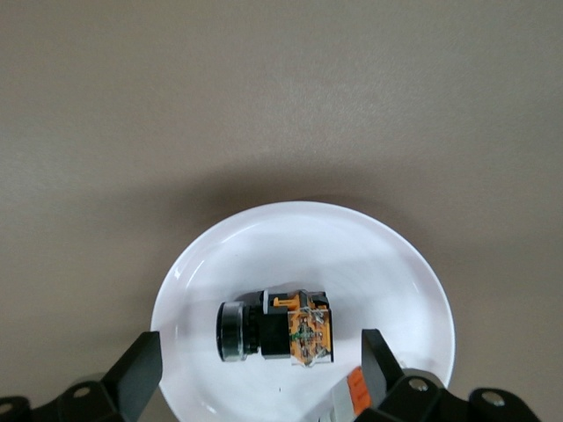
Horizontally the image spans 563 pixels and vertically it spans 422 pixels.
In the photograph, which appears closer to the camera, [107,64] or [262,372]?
[107,64]

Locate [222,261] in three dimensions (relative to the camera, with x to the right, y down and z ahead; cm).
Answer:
(-3.9, 3.1, 21.5)

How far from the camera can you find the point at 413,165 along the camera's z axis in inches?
8.11

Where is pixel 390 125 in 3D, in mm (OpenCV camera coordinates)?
(64, -52, 203)

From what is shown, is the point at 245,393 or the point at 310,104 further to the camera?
the point at 245,393

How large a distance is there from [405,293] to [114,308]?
0.192 metres

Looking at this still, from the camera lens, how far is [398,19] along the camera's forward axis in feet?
0.631

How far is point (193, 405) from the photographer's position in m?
0.227

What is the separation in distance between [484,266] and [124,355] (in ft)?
0.682

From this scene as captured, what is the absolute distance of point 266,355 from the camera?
0.198m

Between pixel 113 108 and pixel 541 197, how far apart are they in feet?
0.876

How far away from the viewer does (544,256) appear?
21.2 centimetres

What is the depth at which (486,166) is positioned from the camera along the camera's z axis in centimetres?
20.4

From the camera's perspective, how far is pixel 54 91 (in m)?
0.206

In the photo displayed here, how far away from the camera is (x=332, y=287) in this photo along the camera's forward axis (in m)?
0.217

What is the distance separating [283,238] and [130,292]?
0.110 meters

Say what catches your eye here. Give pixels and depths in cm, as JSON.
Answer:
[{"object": "switch", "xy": [274, 326], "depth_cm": 19.6}, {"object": "plate", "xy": [352, 255], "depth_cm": 21.1}]

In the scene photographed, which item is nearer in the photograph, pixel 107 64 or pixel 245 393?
pixel 107 64
